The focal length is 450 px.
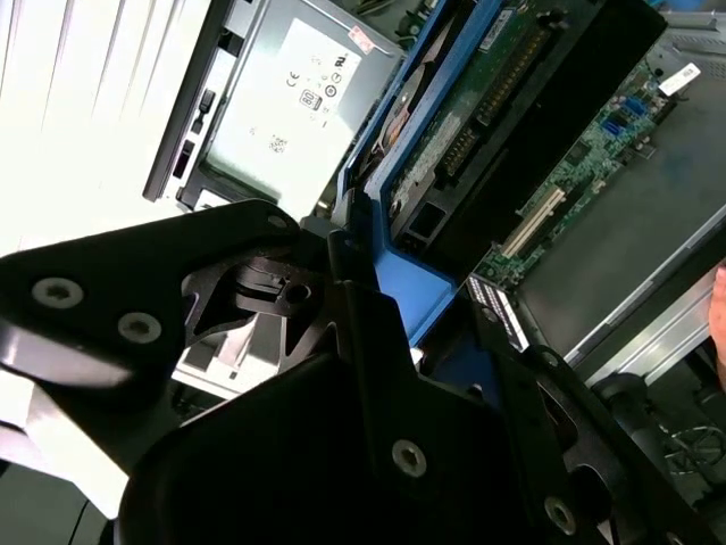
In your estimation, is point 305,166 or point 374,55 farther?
point 305,166

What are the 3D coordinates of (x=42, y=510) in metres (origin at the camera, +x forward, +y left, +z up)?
(1.333, 0.958, -0.710)

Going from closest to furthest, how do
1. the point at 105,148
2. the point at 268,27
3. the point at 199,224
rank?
the point at 199,224 → the point at 268,27 → the point at 105,148

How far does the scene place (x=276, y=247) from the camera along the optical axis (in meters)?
0.104

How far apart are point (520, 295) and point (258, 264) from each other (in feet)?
1.423

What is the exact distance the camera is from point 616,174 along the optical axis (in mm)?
437

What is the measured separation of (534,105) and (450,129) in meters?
0.025

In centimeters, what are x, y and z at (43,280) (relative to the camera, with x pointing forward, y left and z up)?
(6.7, 4.8, -0.1)

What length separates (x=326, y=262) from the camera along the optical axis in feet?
0.373

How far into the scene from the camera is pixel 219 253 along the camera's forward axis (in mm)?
91

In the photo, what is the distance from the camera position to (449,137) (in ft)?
0.402

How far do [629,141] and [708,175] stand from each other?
0.105 meters

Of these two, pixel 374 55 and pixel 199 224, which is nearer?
pixel 199 224

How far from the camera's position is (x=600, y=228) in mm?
416

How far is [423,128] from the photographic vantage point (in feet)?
0.470

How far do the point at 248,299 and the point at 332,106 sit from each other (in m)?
0.195

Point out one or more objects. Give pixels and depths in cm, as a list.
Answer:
- power-supply box (297,101): 26.8 cm

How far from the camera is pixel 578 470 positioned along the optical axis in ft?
0.344
